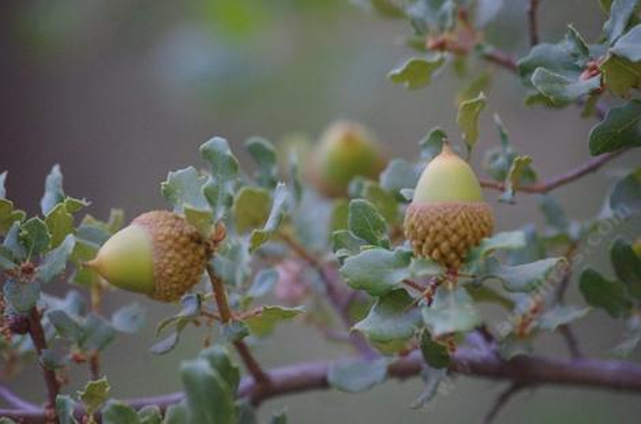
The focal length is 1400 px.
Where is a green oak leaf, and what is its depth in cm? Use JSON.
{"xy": [220, 176], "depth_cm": 25.9}
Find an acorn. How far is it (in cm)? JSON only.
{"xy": [156, 255], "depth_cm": 25.3}
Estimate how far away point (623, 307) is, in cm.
29.9
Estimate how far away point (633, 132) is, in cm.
25.5
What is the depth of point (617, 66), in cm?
24.3
